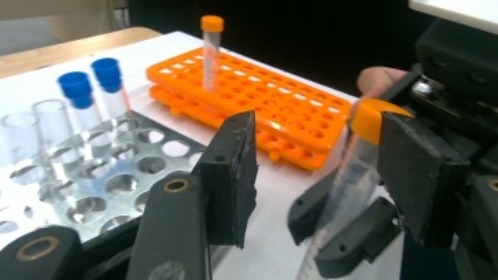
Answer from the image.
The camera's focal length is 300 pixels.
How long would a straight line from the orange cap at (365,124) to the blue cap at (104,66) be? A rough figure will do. About 17 centimeters
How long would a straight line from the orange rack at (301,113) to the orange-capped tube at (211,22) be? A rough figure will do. About 14 centimeters
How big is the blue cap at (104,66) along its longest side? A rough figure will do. About 2 centimeters
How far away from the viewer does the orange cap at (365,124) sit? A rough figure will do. About 11 centimeters
